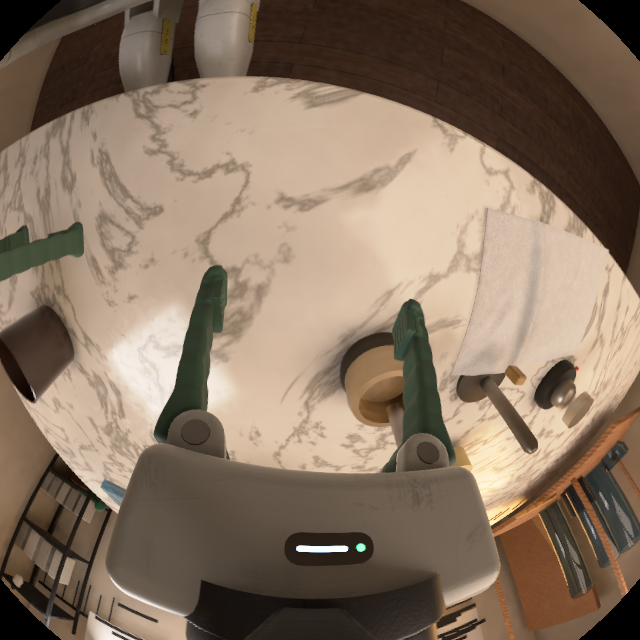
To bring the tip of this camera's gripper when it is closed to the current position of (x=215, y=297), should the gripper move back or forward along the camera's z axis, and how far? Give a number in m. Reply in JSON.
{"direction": "back", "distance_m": 0.046}

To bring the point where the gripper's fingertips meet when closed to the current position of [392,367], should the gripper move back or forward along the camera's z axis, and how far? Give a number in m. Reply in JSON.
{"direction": "forward", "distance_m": 0.101}

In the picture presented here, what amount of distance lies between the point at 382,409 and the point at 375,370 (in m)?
0.10

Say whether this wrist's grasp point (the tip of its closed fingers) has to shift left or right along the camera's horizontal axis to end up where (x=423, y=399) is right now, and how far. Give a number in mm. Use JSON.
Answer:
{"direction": "right", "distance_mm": 49}

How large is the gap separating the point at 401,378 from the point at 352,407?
3.47 inches

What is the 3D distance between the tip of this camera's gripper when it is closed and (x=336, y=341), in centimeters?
17.4

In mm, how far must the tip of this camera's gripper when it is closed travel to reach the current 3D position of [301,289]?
134

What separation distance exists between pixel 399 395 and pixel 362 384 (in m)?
0.10

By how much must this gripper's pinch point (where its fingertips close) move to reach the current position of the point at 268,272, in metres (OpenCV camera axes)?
(-0.059, -0.044, 0.119)

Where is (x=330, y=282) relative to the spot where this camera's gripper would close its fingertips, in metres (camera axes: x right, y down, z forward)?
(0.017, -0.032, 0.127)

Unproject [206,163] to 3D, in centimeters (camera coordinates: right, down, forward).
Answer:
(-13.4, -18.4, 23.0)

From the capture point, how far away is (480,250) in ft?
0.93

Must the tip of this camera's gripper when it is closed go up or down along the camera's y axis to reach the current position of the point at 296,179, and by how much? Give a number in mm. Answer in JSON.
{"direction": "up", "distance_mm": 143}

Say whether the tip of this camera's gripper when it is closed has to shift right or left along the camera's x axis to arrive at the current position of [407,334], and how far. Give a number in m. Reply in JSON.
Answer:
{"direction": "right", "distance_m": 0.057}

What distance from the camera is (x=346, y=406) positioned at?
0.40 m

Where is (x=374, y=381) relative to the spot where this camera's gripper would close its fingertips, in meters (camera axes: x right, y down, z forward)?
(0.068, 0.086, 0.103)

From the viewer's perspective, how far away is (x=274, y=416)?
0.41m

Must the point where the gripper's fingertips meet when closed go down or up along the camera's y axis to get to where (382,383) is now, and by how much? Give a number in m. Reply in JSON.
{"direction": "down", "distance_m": 0.104}

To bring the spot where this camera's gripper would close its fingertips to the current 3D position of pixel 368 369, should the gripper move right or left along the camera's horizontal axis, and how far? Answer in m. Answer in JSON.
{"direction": "right", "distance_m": 0.062}

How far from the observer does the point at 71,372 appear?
373 millimetres
